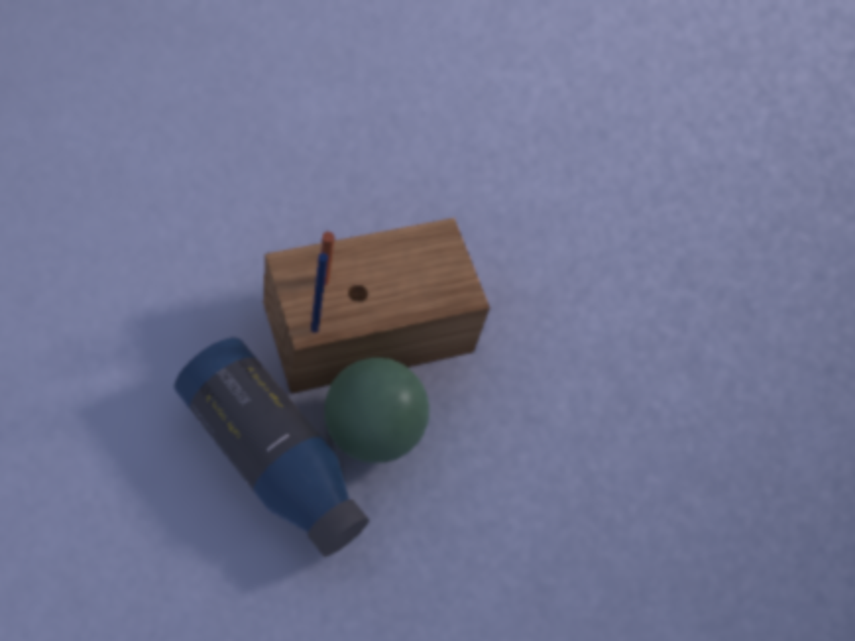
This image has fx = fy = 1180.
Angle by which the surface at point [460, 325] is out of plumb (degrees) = 0
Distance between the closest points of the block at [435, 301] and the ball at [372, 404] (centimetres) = 0.6
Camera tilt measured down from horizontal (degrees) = 59
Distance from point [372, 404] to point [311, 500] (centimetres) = 5.8
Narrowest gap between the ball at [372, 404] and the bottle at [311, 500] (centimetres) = 0.5
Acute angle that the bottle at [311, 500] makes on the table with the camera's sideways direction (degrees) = 51
